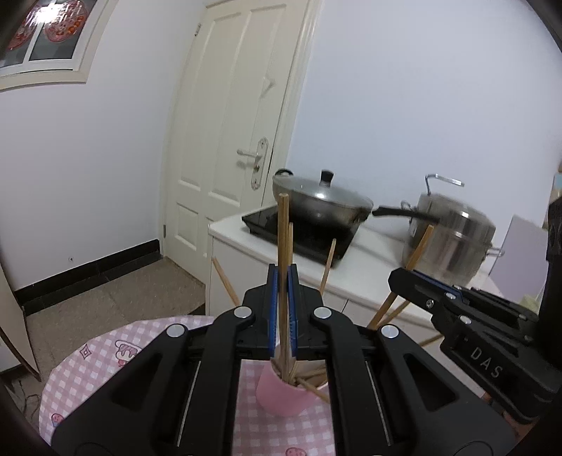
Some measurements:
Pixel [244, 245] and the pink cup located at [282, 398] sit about 37.9 centimeters from each other.
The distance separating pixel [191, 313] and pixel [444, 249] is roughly 128.5 centimeters.
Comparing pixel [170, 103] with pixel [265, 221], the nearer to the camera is pixel [265, 221].
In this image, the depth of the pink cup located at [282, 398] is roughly 17.7 centimeters.
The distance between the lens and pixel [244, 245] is 52.0 centimeters.
